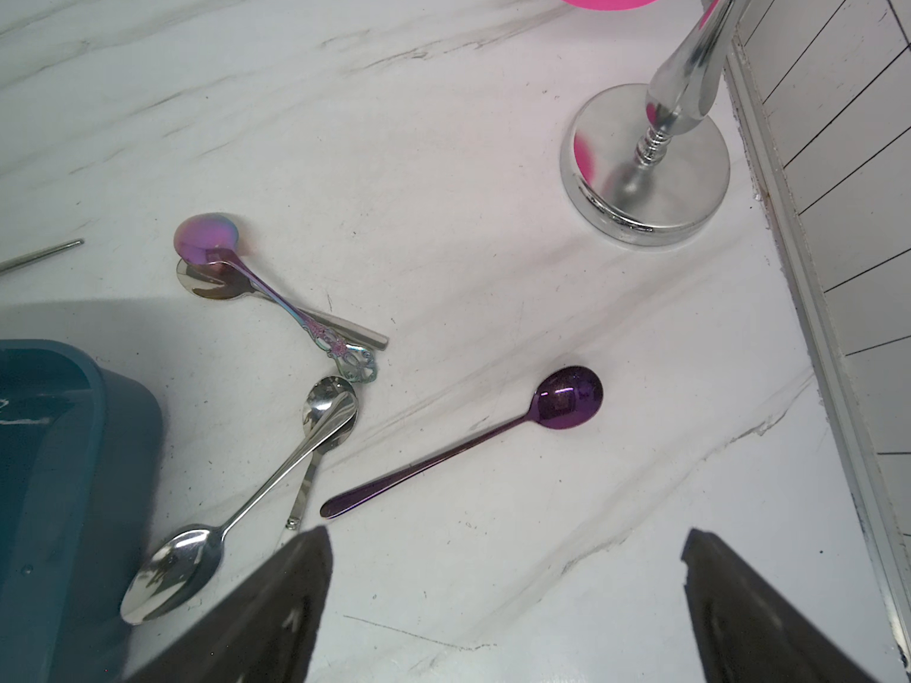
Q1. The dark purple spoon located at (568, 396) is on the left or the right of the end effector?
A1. Right.

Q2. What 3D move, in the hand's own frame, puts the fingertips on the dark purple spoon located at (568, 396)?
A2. 4.2 cm right, 7.7 cm down, 16.7 cm forward.

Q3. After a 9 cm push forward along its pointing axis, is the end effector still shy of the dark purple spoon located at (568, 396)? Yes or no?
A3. Yes.

